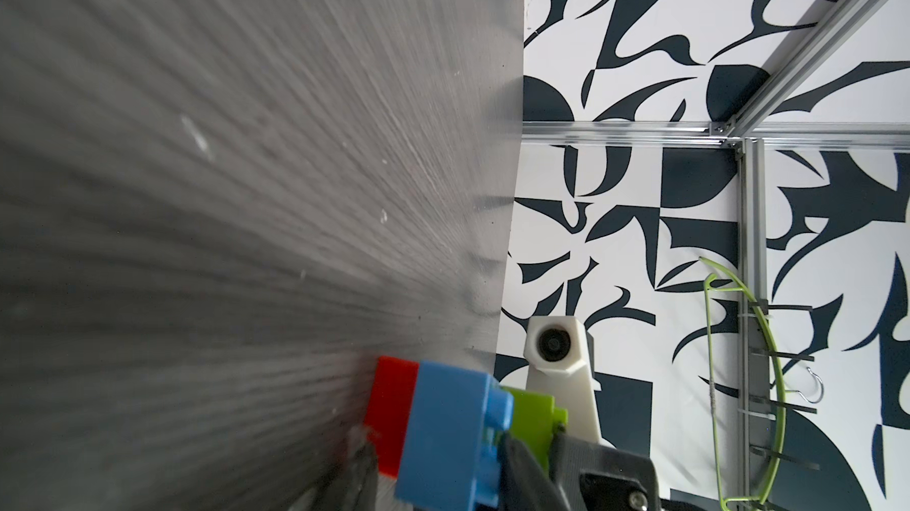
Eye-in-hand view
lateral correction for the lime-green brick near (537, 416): right
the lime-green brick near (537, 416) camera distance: 13 centimeters
